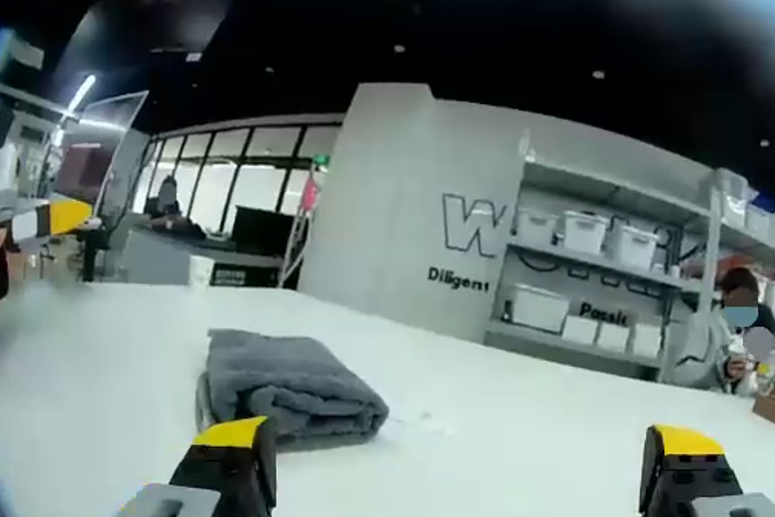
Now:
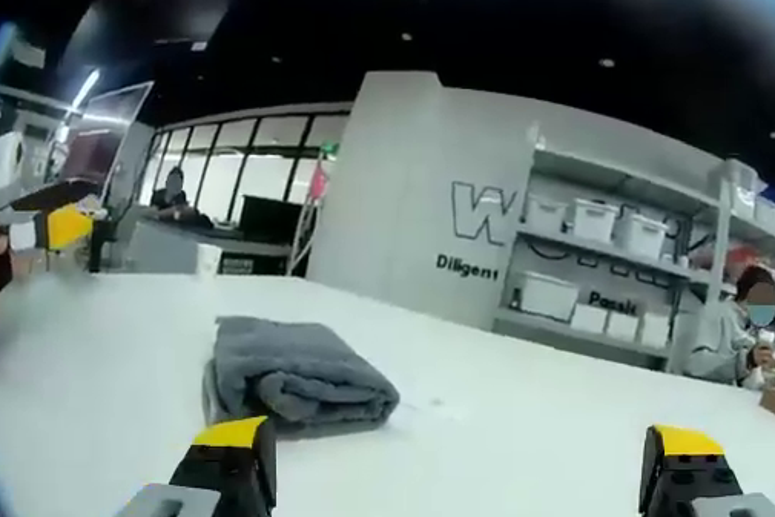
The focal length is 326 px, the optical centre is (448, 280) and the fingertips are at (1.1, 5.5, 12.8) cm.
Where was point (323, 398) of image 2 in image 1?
[313, 411]
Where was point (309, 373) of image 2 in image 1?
[299, 387]
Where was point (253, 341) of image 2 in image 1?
[245, 355]
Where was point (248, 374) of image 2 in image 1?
[240, 388]
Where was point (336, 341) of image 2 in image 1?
[326, 355]
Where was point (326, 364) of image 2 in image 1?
[315, 378]
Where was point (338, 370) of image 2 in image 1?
[327, 384]
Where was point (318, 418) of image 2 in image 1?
[308, 430]
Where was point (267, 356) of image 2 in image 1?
[258, 371]
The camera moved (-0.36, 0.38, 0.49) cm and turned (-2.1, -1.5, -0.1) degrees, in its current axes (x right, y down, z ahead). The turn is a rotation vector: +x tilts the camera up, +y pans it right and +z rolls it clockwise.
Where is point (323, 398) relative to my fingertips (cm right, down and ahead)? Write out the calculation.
Match in image 1: (313, 411)
Lens distortion: too large to triangulate
Depth ≈ 24.4 cm
Right of the camera ≈ -10.4 cm
Down from the camera ≈ 9.8 cm
Offset = (right, down, depth) - fingertips = (-10.4, 9.8, 24.4) - (1.1, 5.5, 12.8) = (-11.5, 4.3, 11.6) cm
Between the fingers? no
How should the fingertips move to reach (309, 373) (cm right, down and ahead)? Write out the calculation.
Match in image 1: (299, 387)
Lens distortion: too large to triangulate
Depth ≈ 24.1 cm
Right of the camera ≈ -11.3 cm
Down from the camera ≈ 7.6 cm
Offset = (right, down, depth) - fingertips = (-11.3, 7.6, 24.1) - (1.1, 5.5, 12.8) = (-12.4, 2.1, 11.3) cm
Between the fingers? no
